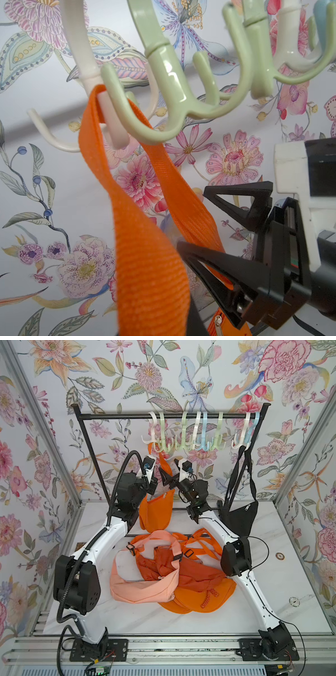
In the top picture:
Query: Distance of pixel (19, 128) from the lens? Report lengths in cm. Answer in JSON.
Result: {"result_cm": 27.3}
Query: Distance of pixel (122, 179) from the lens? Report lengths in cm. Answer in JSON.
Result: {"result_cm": 34.1}
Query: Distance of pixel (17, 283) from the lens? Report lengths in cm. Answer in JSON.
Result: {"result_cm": 32.5}
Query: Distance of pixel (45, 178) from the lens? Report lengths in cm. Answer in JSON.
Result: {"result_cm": 30.1}
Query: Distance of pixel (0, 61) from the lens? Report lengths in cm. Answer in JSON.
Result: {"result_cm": 24.9}
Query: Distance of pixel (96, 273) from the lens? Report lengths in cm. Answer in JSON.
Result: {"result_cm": 36.9}
